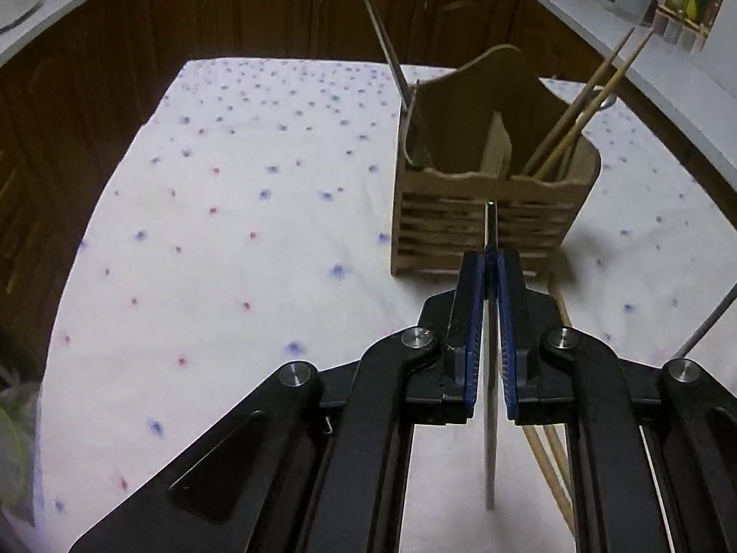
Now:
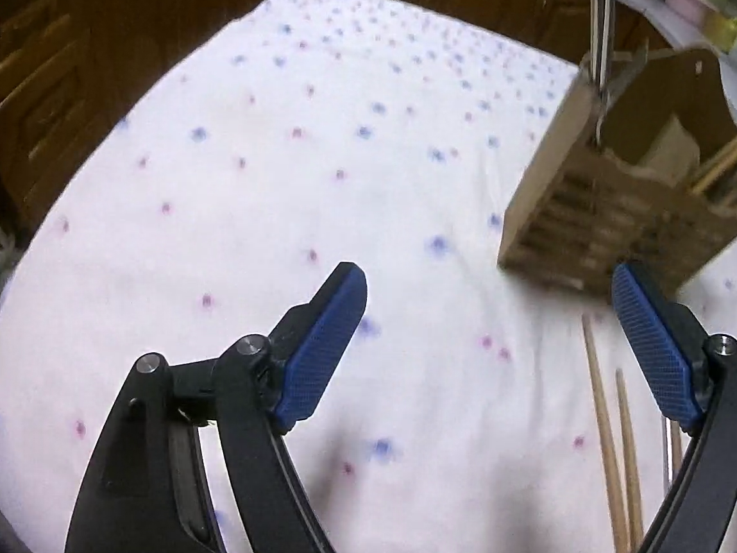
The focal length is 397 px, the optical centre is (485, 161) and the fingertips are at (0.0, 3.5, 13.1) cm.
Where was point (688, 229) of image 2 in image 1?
[534, 206]
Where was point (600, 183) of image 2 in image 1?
[434, 193]
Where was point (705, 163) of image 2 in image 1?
[541, 144]
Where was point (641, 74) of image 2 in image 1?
[448, 90]
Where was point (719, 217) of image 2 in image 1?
[555, 188]
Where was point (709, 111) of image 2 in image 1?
[532, 99]
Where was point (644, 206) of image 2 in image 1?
[482, 199]
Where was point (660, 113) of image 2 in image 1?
[484, 116]
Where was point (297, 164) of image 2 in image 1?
[218, 237]
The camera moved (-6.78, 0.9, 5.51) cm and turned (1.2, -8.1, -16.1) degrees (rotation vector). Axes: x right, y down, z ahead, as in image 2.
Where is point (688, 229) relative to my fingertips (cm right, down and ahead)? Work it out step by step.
In image 1: (534, 206)
Lens distortion: too large to triangulate
Estimated depth ≈ 23.1 cm
Right of the camera ≈ 13.2 cm
Down from the camera ≈ 4.4 cm
Offset = (right, down, depth) - fingertips = (13.2, 4.4, 23.1) - (0.0, 3.5, 13.1) = (13.2, 0.9, 10.0) cm
Between the fingers? no
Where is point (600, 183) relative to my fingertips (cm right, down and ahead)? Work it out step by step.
In image 1: (434, 193)
Lens distortion: small
Corrected for the turn = (434, 193) rotated by (-1.2, 8.1, 16.1) degrees = (482, 193)
Shift in x = 482 - 600 = -118 px
Pixels from centre = 482 - 485 = -3 px
Depth = (focal length · move right - pixels from centre · move ahead) / shift = (397 · (-6.78) - (-3) · 5.51) / (-118) = (-2691.66 - (-16.53)) / (-118) = -2675.13 / (-118) = 22.7 cm
Right of the camera ≈ 6.7 cm
Down from the camera ≈ 1.3 cm
Offset = (right, down, depth) - fingertips = (6.7, 1.3, 22.7) - (0.0, 3.5, 13.1) = (6.7, -2.2, 9.6) cm
Between the fingers? no
